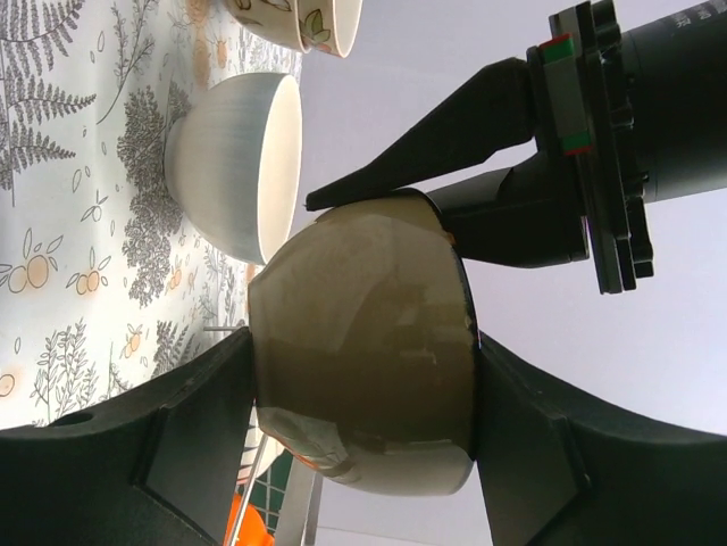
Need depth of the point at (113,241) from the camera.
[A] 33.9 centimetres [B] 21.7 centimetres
B
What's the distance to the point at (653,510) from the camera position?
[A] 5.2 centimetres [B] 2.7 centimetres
A
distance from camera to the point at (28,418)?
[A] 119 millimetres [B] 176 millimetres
B
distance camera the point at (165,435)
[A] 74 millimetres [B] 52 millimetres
A
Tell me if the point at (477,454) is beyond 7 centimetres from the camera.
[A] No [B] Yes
B
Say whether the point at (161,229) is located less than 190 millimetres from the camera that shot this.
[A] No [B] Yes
A
